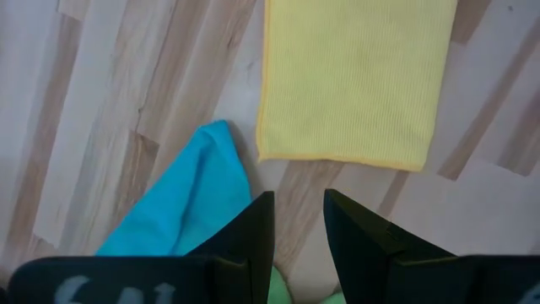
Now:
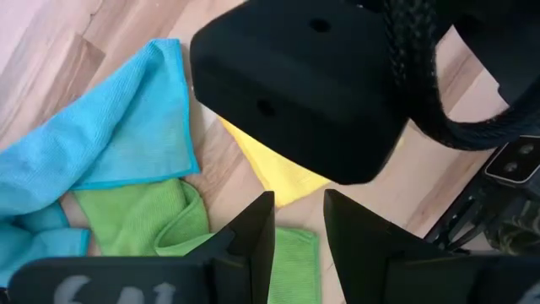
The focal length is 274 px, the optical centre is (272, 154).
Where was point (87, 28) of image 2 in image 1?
[138, 123]
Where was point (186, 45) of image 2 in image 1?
[233, 121]
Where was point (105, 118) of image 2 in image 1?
[172, 211]
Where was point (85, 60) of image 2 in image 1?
[142, 152]
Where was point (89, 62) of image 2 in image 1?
[146, 154]
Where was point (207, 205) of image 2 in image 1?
[285, 276]
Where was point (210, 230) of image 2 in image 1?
[292, 300]
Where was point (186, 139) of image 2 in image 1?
hidden
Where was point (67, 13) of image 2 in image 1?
[119, 113]
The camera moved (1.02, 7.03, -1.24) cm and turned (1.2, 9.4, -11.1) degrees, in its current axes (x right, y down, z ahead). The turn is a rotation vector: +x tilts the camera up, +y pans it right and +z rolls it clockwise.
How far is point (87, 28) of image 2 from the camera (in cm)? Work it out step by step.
Same point in image 1: (138, 123)
Lens distortion: small
Without the rotation = (138, 123) rotated by (-1.2, -9.4, 11.1) degrees = (87, 94)
Parallax in y = 94 − 28 = 66 px
Pixels from centre = 94 − 154 = -60 px
Depth = (focal length × move down − pixels from centre × move ahead) / parallax = (274 × 7.03 − (-60) × (-1.24)) / 66 = (1926.22 − 74.4) / 66 = 1851.82 / 66 = 28.1 cm
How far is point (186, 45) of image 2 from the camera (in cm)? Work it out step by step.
Same point in image 1: (233, 121)
Lens distortion: small
Without the rotation = (233, 121) rotated by (-1.2, -9.4, 11.1) degrees = (193, 114)
Parallax in y = 114 − 45 = 69 px
Pixels from centre = 114 − 154 = -40 px
Depth = (focal length × move down − pixels from centre × move ahead) / parallax = (274 × 7.03 − (-40) × (-1.24)) / 69 = (1926.22 − 49.6) / 69 = 1876.62 / 69 = 27.2 cm
